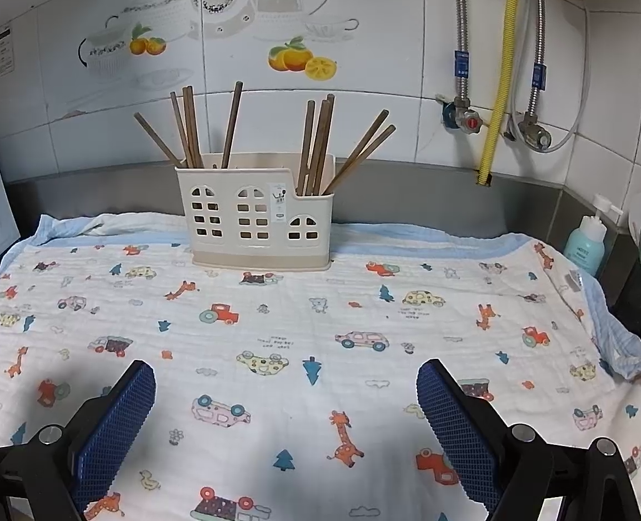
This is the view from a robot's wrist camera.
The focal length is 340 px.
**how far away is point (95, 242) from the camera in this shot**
19.7 in

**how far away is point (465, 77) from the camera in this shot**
16.4 in

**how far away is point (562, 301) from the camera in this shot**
16.3 in

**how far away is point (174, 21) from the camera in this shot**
15.4 in

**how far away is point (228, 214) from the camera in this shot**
16.2 in

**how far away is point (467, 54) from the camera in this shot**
15.6 in

